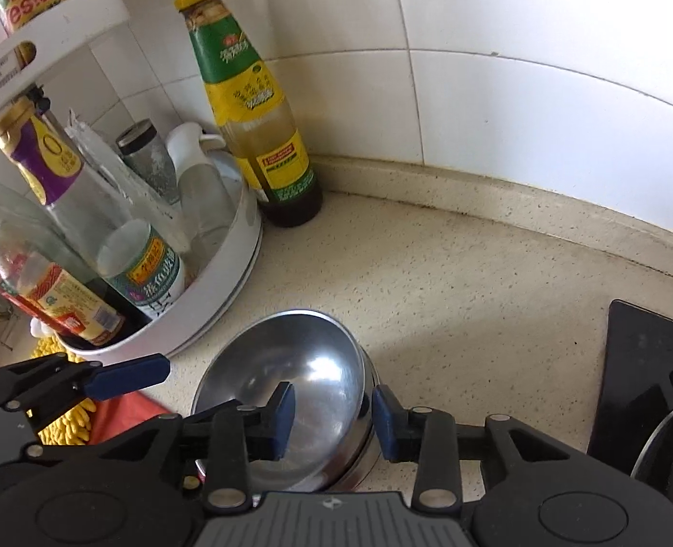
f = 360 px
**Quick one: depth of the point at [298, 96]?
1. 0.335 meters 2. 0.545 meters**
1. 0.335 meters

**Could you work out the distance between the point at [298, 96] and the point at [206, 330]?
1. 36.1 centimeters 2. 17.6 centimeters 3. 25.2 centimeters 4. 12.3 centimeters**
3. 25.2 centimeters

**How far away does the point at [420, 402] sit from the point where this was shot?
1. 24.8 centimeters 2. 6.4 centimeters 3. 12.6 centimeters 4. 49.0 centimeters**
1. 24.8 centimeters

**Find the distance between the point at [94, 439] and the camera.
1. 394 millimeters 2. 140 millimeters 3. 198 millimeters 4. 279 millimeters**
4. 279 millimeters

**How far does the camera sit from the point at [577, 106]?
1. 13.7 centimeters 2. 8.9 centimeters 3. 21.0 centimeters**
3. 21.0 centimeters

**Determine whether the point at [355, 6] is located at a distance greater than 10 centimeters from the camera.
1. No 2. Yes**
2. Yes

